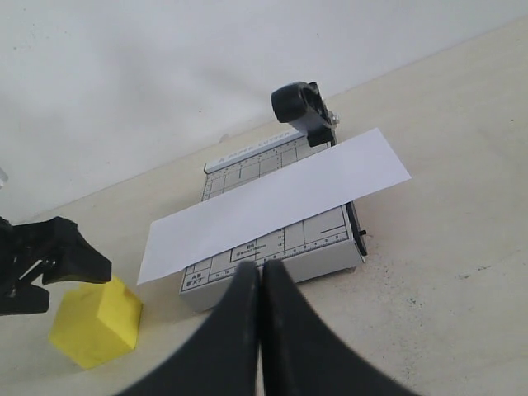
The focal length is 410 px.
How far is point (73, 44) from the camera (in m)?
0.64
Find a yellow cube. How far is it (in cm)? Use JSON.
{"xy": [96, 325], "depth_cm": 39.4}
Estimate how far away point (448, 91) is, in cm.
53.1
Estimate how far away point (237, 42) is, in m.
0.63
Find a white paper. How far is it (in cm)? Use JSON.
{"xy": [361, 165], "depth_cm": 42.0}
